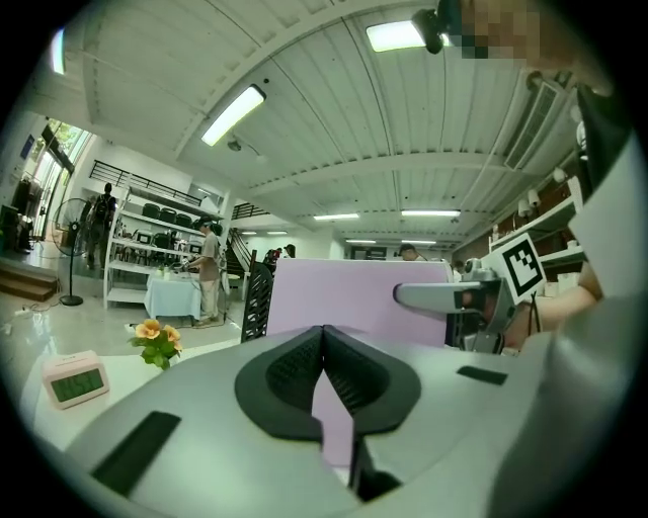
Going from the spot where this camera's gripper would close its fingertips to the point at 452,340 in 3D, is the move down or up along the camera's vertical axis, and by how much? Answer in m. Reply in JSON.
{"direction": "down", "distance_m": 0.052}

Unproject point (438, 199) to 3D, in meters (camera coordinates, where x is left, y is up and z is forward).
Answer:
(-2.544, 1.162, 2.731)

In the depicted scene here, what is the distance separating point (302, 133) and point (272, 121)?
16.77 inches

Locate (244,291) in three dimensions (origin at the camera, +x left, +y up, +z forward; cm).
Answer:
(199.7, -100.6, 365.6)

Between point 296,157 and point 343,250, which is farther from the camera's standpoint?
point 343,250

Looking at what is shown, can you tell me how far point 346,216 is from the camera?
11.525 ft

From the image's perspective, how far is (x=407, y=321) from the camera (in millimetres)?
157

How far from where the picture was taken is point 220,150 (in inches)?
82.48

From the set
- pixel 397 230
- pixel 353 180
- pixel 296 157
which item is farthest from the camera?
pixel 397 230

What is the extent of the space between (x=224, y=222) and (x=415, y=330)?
3718 millimetres

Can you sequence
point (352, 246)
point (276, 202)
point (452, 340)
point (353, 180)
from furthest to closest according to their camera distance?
point (352, 246)
point (276, 202)
point (353, 180)
point (452, 340)

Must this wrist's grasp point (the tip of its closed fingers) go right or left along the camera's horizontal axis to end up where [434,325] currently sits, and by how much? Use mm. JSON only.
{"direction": "right", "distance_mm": 127}

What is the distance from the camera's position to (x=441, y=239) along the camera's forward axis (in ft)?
14.324

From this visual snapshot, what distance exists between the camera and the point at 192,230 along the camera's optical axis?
2.222 metres

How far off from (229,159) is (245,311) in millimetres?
3139

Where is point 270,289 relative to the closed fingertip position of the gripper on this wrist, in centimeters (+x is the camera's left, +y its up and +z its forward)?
(14.8, -4.8, 29.5)

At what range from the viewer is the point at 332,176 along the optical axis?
2460mm

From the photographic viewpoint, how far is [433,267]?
164mm

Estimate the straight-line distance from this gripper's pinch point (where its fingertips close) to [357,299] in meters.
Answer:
0.085

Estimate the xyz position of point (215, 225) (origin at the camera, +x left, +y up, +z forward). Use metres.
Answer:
(2.081, 0.553, 2.616)

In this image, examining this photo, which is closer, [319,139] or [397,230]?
[319,139]

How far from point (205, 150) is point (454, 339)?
11.685ft

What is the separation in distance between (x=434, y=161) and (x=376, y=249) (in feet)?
12.835

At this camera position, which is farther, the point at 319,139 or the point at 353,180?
the point at 353,180

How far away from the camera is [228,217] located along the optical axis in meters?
3.132

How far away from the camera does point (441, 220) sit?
11.564ft

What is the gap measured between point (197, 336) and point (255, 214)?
4.618 metres
